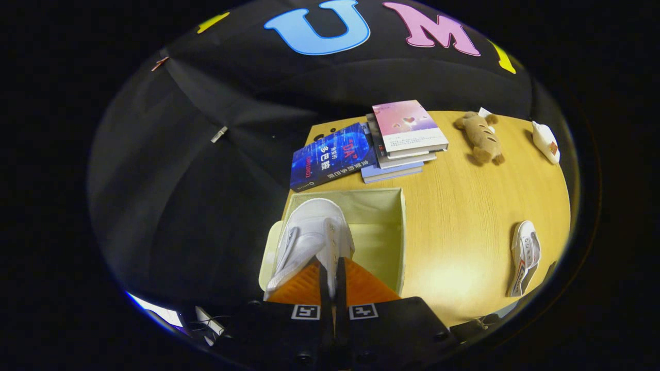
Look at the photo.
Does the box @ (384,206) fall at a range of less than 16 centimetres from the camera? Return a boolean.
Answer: False
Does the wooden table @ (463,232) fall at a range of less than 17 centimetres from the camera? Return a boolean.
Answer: False
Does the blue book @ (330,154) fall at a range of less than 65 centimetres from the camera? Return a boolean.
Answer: True
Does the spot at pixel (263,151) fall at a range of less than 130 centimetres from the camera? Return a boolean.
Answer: True
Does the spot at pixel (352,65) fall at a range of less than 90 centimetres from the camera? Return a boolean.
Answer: True
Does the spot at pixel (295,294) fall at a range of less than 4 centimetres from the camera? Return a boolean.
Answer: False
